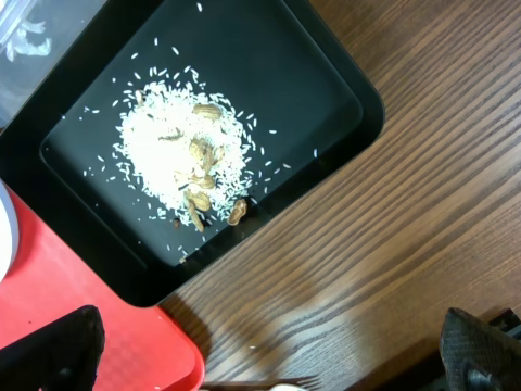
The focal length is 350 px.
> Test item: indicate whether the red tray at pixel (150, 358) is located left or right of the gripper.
left
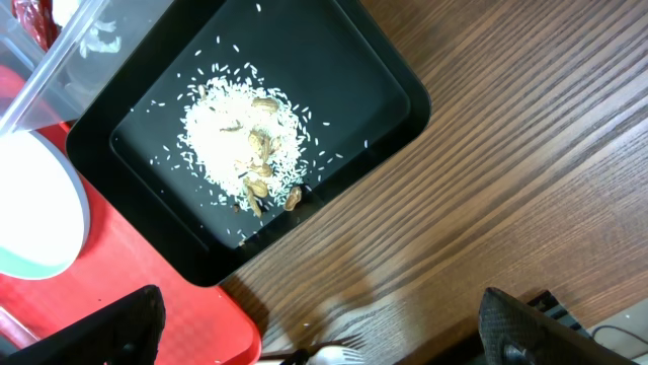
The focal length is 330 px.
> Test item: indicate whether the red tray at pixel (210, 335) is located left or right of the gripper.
left
